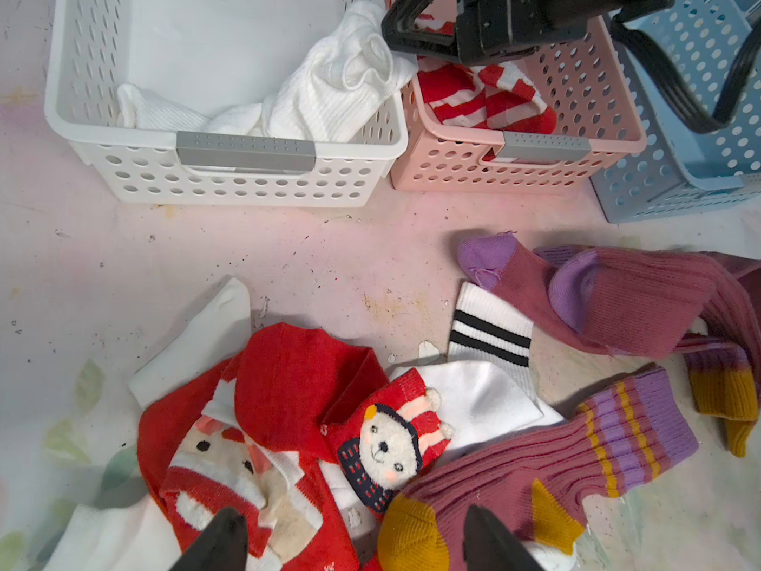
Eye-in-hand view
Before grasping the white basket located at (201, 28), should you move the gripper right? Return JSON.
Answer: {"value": false}
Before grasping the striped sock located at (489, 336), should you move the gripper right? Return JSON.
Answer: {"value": true}
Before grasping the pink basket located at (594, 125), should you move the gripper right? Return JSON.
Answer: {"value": true}
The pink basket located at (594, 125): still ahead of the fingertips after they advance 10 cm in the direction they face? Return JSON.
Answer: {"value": true}
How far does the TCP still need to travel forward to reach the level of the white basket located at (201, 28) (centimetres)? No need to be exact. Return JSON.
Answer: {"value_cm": 34}
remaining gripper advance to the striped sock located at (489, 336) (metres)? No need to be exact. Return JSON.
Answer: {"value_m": 0.20}
